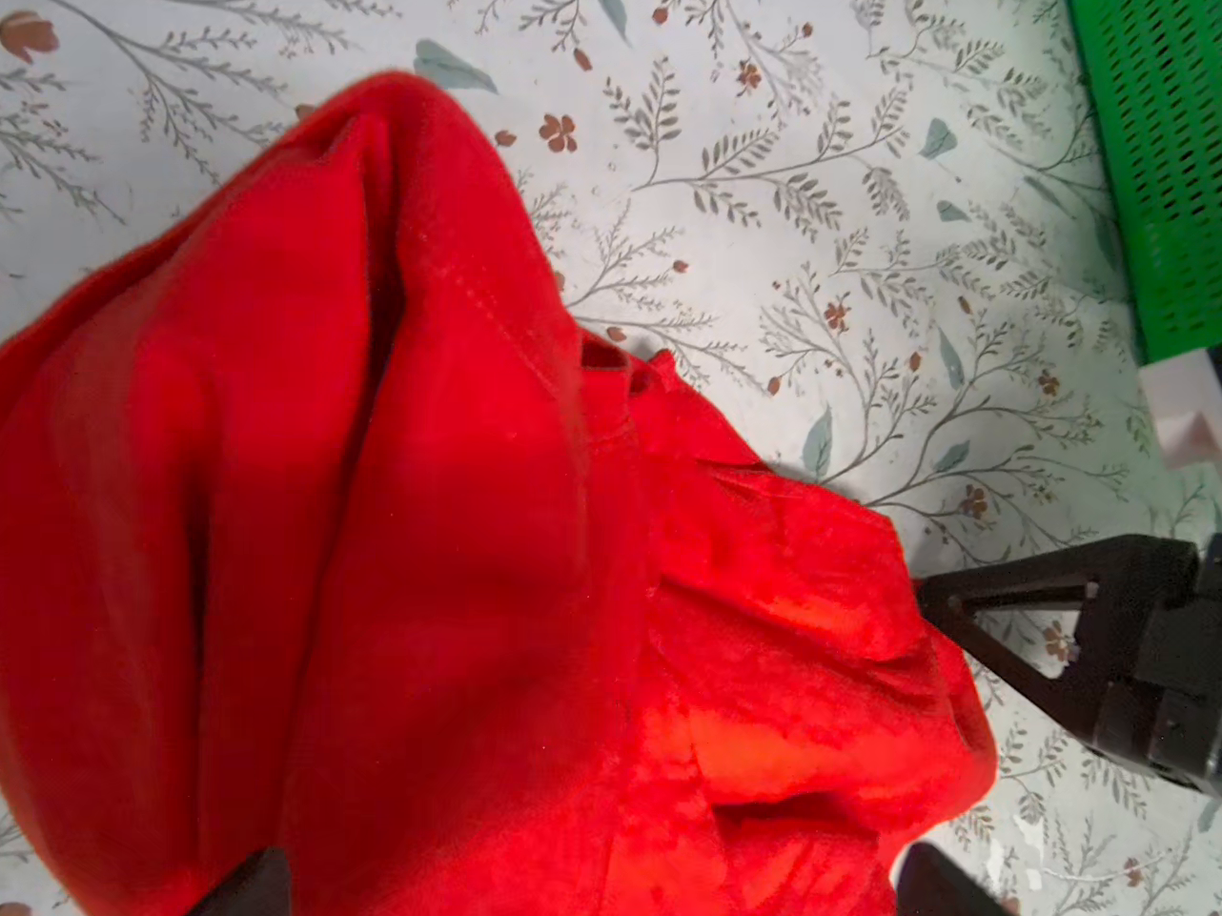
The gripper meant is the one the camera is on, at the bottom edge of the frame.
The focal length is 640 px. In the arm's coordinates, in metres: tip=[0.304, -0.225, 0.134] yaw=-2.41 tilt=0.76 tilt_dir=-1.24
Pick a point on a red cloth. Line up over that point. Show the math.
Red cloth: pixel (656, 764)
Spot straight below the gripper: (452, 774)
Gap right in the picture ≈ 0.054 m
Gap up in the picture ≈ 0.004 m
Picture right, in the arm's axes = (cos(yaw), sin(yaw)) = (cos(-2.41), sin(-2.41)) = (-0.744, -0.668)
Picture up, in the arm's axes = (-sin(yaw), cos(yaw)) = (0.668, -0.744)
Move = gap right × picture right + gap up × picture up = 0.054 × (-0.744, -0.668) + 0.004 × (0.668, -0.744) = (-0.038, -0.039) m
Target = tip + move = (0.304, -0.225) + (-0.038, -0.039) = (0.266, -0.264) m
Distance to move = √((-0.038)² + (-0.039)²) = 0.054 m
Already lined up (within 0.02 m)? 0.054 ≥ 0.02, so no
